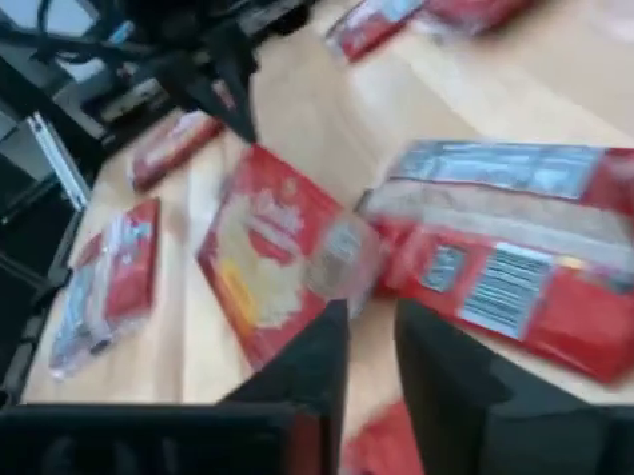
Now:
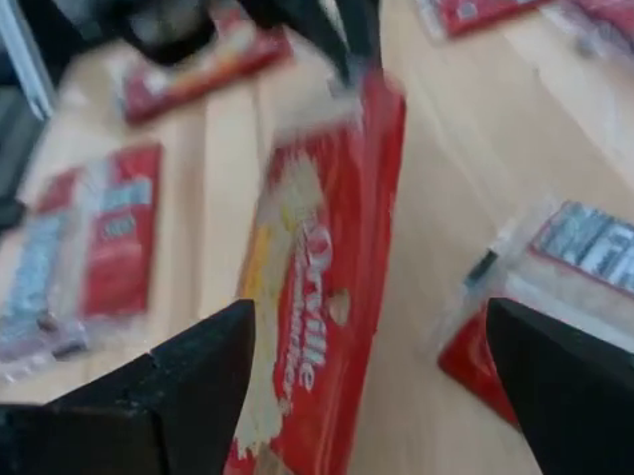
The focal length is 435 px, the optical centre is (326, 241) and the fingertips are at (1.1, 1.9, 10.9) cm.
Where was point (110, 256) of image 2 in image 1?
[124, 277]
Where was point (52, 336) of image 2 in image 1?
[88, 340]
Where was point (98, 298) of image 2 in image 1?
[116, 305]
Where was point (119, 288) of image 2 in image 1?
[131, 295]
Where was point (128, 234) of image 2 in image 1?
[137, 259]
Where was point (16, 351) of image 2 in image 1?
[65, 357]
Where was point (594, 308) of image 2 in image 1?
[427, 199]
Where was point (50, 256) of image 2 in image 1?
[86, 291]
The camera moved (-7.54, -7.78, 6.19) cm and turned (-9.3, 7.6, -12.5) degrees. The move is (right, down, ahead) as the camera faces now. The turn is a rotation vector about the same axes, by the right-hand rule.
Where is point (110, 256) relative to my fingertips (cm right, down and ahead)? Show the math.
In image 1: (124, 277)
Lens distortion: small
With the camera's turn undone = (124, 277) rotated by (9.3, -7.6, 12.5) degrees = (52, 152)
Parallax in y = 152 − 256 = -104 px
Pixels from centre = 152 − 241 = -89 px
Depth = (focal length × move down − pixels from centre × move ahead) / parallax = (435 × (-7.78) − (-89) × 6.19) / (-104) = (-3384.3 − (-550.91)) / (-104) = -2833.39 / (-104) = 27.2 cm
Right of the camera = (x − centre x) × depth / focal length = (110 − 326) × 27.2 / 435 = -13.5 cm
Down from the camera = (y − centre y) × depth / focal length = (256 − 241) × 27.2 / 435 = 0.9 cm
From the fingertips = (right, down, depth) − fingertips = (-13.5, 0.9, 27.2) − (1.1, 1.9, 10.9) = (-14.6, -1.0, 16.3) cm
Between the fingers? no
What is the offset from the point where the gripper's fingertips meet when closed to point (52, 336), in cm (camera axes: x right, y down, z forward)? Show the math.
In image 1: (88, 340)
Lens distortion: small
With the camera's turn undone = (88, 340) rotated by (9.3, -7.6, 12.5) degrees = (2, 210)
Parallax in y = 210 − 336 = -126 px
Pixels from centre = 210 − 241 = -31 px
Depth = (focal length × move down − pixels from centre × move ahead) / parallax = (435 × (-7.78) − (-31) × 6.19) / (-126) = (-3384.3 − (-191.89)) / (-126) = -3192.41 / (-126) = 25.3 cm
Right of the camera ≈ -16.1 cm
Down from the camera ≈ 5.6 cm
From the fingertips = (right, down, depth) − fingertips = (-16.1, 5.6, 25.3) − (1.1, 1.9, 10.9) = (-17.2, 3.7, 14.4) cm
Between the fingers? no
